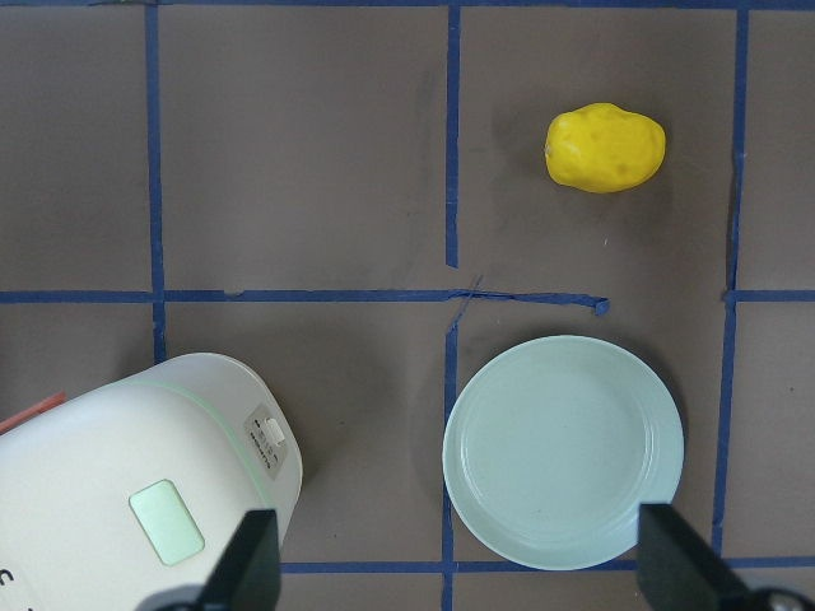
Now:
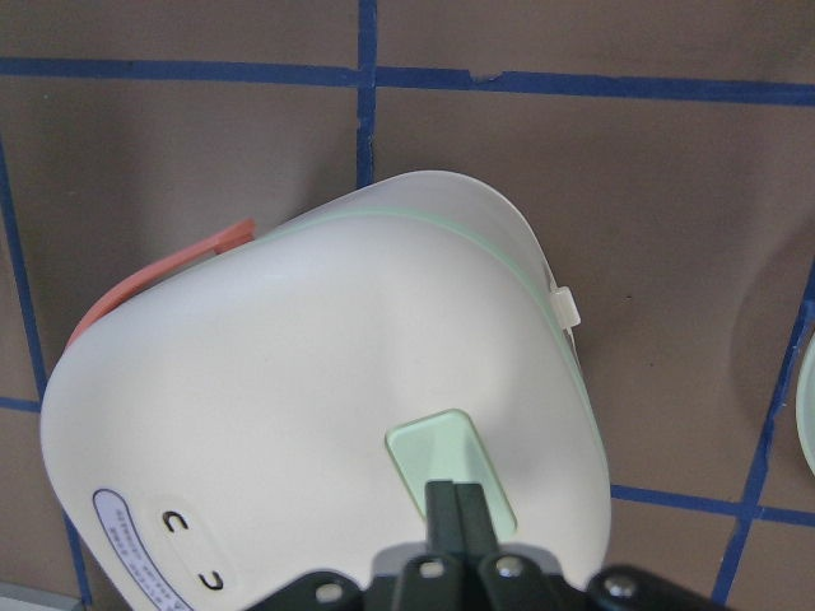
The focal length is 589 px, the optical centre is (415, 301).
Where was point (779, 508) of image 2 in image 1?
[467, 561]
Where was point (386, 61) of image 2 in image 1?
[170, 287]
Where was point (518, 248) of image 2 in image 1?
[225, 396]
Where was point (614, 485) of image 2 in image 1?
[357, 563]
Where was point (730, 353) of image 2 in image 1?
[411, 453]
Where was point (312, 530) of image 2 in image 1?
[90, 566]
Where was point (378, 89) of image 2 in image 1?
[166, 303]
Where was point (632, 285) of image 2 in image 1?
[342, 415]
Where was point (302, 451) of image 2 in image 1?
[82, 515]
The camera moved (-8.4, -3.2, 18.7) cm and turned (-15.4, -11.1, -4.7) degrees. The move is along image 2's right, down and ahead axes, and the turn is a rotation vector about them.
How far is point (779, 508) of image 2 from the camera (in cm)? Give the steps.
Match in image 1: (467, 561)
Lens distortion: small
With the camera's turn undone = (467, 561) rotated by (15.4, 11.1, 4.7) degrees = (563, 401)
Shift in x = 563 − 779 = -216 px
Pixels from centre = 563 − 415 = 148 px
Depth = (focal length × move right − pixels from centre × move ahead) ÷ shift = (589 × (-8.4) − 148 × 18.7) ÷ (-216) = (-4947.6 − 2767.6) ÷ (-216) = -7715.2 ÷ (-216) = 35.7 cm
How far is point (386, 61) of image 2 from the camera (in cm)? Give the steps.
Match in image 1: (170, 287)
Lens distortion: small
With the camera's turn undone = (170, 287) rotated by (15.4, 11.1, 4.7) degrees = (296, 113)
Shift in x = 296 − 386 = -90 px
Pixels from centre = 296 − 415 = -119 px
Depth = (focal length × move right − pixels from centre × move ahead) ÷ shift = (589 × (-8.4) − (-119) × 18.7) ÷ (-90) = (-4947.6 − (-2225.3)) ÷ (-90) = -2722.3 ÷ (-90) = 30.2 cm
